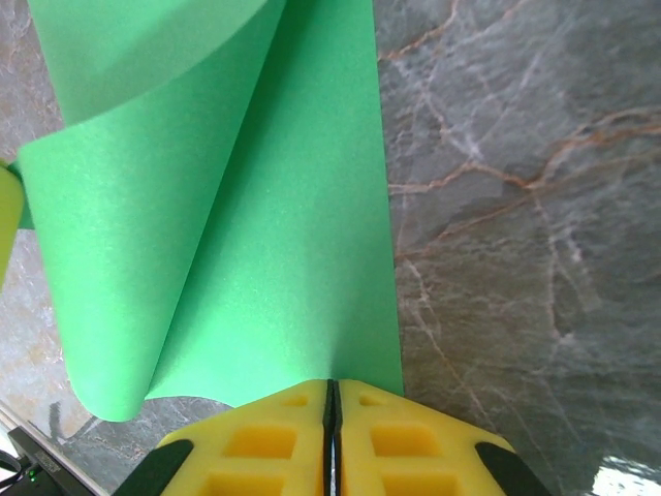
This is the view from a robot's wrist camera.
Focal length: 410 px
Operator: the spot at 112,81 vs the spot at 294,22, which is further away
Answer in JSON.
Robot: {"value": "spot at 112,81"}
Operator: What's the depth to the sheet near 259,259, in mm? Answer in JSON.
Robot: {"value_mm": 88}
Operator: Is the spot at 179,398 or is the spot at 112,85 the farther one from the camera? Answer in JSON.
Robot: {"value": "spot at 179,398"}
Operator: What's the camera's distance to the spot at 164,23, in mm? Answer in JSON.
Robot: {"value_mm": 80}
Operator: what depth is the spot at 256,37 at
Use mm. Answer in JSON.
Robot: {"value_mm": 64}
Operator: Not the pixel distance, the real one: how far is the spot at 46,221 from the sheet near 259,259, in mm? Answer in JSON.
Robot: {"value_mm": 42}
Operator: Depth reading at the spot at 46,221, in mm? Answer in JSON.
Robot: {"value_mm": 79}
